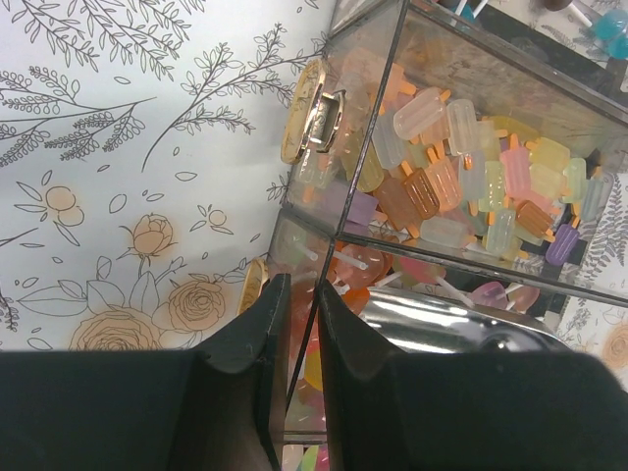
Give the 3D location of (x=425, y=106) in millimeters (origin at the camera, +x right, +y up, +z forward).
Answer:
(59, 65, 189)

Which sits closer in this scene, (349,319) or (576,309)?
(349,319)

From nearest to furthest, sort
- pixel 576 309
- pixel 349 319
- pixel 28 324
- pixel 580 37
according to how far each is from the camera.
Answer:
1. pixel 349 319
2. pixel 28 324
3. pixel 580 37
4. pixel 576 309

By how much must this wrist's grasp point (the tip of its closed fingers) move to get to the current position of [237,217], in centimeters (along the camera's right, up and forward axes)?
(-3.1, 2.8, 3.2)

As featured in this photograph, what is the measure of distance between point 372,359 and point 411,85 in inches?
6.05

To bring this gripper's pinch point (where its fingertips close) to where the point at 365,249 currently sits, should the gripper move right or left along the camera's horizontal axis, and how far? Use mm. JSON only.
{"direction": "right", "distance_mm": 30}

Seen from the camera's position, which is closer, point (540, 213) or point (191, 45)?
point (191, 45)

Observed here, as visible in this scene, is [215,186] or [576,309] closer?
[215,186]

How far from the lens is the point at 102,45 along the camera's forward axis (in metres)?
0.148

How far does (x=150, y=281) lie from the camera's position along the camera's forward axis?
0.574ft

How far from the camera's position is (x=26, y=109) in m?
0.145

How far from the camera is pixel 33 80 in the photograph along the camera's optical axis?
0.144 metres

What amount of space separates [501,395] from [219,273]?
0.164 meters

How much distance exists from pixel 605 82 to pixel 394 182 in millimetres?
163

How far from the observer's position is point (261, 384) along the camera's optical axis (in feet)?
0.201

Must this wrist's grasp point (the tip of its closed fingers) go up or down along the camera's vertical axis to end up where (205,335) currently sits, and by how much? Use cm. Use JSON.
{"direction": "down", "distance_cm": 2.9}

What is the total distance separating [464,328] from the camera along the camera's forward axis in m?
0.203

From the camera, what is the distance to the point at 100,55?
0.149m

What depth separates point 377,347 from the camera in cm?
8.0

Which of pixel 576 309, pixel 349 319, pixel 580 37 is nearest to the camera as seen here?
pixel 349 319

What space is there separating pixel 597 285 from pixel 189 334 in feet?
0.934

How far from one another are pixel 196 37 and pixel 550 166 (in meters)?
0.213

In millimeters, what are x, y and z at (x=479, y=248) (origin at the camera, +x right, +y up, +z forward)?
(103, -6, 228)

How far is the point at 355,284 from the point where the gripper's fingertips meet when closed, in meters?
0.047

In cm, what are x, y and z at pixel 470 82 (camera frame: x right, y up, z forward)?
(8.7, 8.3, 20.2)

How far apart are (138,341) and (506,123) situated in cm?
22.9

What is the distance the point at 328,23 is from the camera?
0.174 meters
